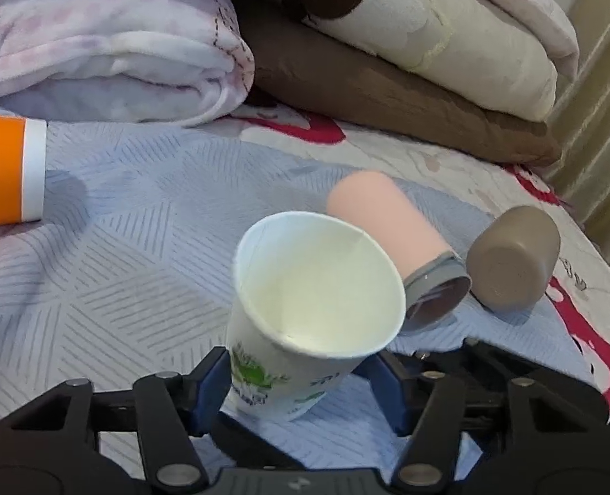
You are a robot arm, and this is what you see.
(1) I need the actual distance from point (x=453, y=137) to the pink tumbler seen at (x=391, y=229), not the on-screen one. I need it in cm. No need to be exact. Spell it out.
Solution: Forty-three centimetres
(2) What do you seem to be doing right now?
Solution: I seem to be picking up or placing a white paper cup.
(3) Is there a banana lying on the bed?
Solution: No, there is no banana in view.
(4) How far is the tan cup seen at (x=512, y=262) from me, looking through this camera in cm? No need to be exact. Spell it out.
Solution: Twenty-nine centimetres
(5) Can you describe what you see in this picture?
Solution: A black gripper is around a white paper cup with a green print, on a patterned grey-blue cloth with a pink cup, a brown cup and an orange object nearby, and folded bedding and pillows behind.
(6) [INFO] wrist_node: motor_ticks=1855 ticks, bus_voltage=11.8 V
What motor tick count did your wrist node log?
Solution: 1855 ticks
